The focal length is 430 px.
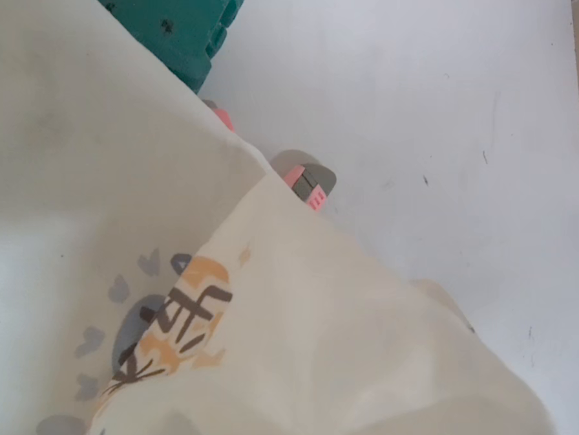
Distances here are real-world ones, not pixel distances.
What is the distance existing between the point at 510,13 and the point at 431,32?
0.473ft

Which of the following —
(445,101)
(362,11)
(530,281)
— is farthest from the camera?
(530,281)

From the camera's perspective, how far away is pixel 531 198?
0.501 meters

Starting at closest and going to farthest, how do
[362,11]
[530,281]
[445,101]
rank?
[362,11]
[445,101]
[530,281]

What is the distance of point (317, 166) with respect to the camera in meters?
0.323

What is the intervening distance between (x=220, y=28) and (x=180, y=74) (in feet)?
0.134

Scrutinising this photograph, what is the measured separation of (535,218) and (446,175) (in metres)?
0.162

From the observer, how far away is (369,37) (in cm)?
37.9

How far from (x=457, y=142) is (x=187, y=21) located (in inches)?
11.69

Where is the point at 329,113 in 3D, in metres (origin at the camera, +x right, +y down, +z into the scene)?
(0.031, -0.073, 0.347)

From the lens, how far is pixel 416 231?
1.280ft

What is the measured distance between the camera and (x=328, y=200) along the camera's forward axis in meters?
0.337

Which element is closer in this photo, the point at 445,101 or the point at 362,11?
the point at 362,11

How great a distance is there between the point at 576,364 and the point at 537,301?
118mm

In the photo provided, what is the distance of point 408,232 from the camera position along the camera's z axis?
383 mm

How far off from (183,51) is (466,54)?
330mm

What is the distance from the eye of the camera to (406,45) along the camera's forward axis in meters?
0.404

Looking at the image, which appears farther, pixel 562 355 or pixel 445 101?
pixel 562 355

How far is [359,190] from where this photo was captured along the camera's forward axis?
0.357 metres

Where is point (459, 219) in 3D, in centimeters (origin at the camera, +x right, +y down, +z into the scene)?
(16.6, 0.4, 42.5)

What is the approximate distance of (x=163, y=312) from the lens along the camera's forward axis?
0.155 m

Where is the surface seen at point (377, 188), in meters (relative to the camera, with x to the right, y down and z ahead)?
(0.074, -0.021, 0.367)
